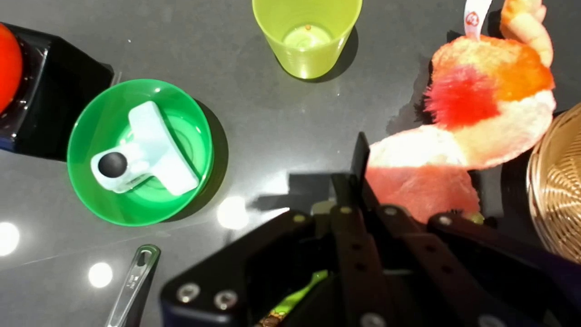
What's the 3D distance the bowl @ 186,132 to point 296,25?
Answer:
approximately 144 millimetres
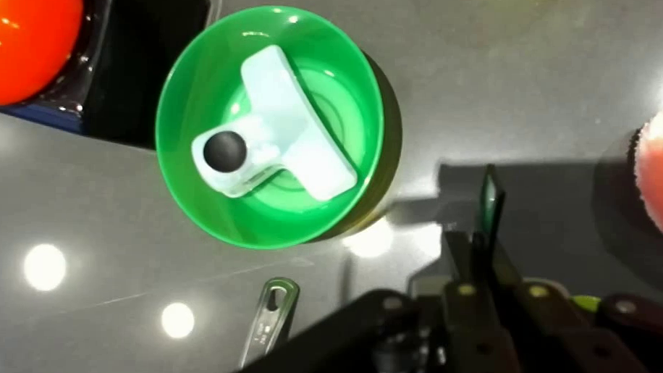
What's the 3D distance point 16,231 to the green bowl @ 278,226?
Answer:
approximately 198 millimetres
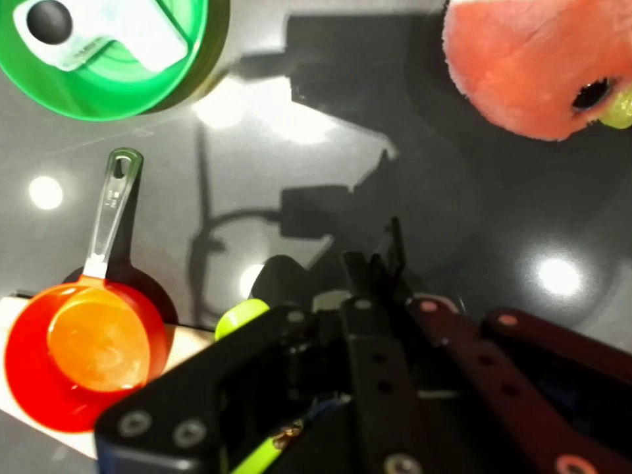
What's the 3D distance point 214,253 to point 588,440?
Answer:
approximately 264 millimetres
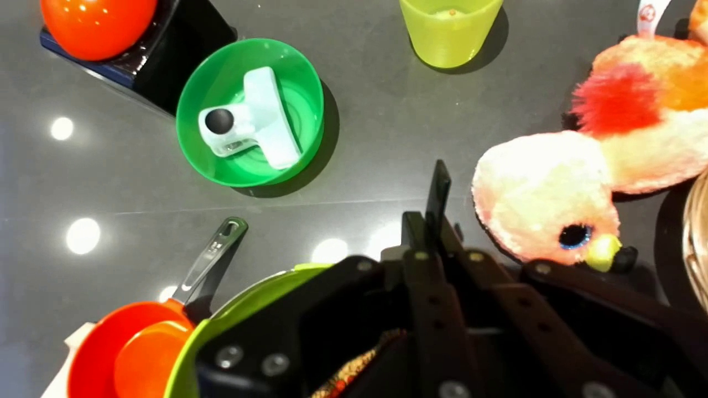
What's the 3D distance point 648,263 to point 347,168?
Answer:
approximately 229 millimetres
